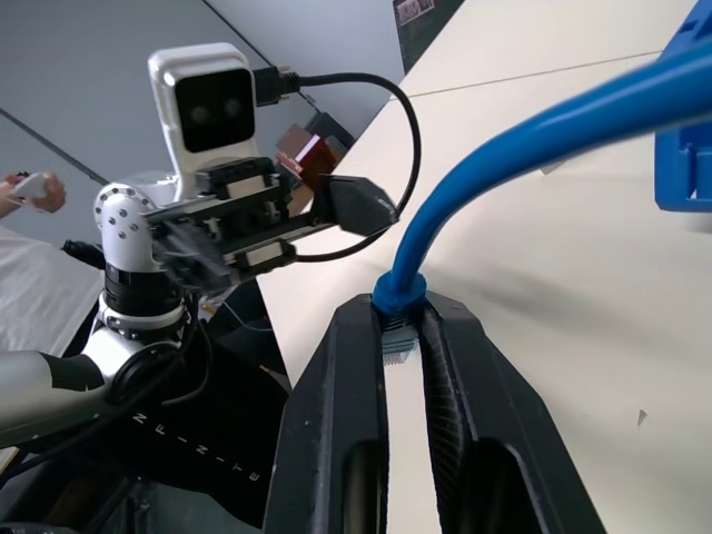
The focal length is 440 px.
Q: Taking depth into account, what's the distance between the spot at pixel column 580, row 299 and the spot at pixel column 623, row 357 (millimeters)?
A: 44 millimeters
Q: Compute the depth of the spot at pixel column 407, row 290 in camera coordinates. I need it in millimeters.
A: 87 millimeters
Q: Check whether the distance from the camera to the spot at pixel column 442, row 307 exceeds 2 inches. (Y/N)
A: Y
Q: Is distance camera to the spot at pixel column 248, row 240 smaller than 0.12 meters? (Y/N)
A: N
